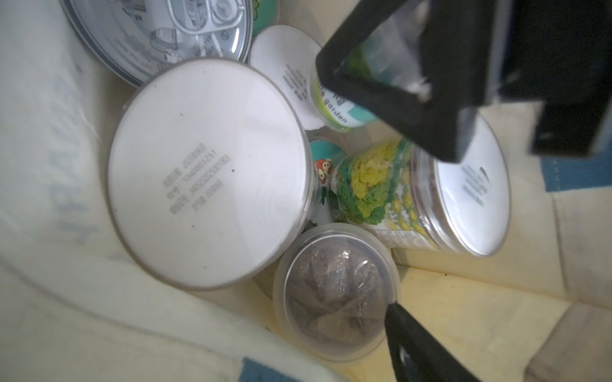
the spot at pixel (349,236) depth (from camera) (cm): 12.9
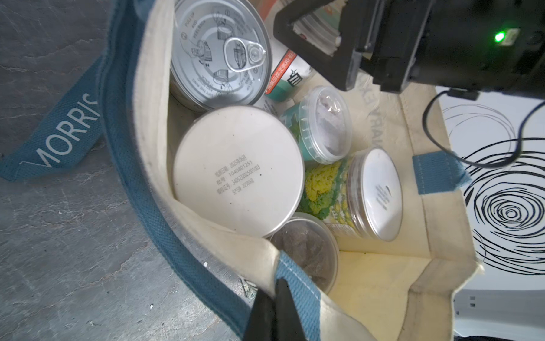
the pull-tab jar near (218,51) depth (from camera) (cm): 14.4
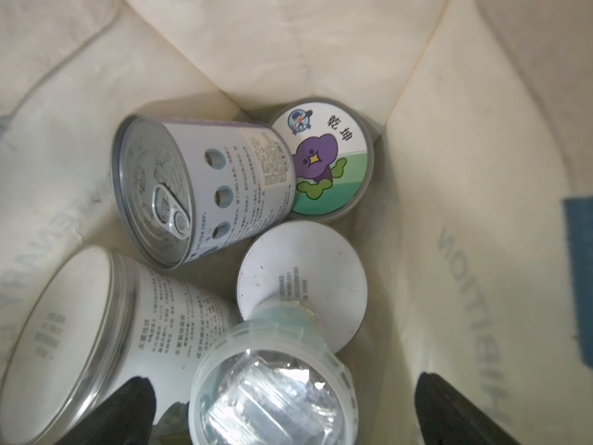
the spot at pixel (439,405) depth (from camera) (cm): 8.2
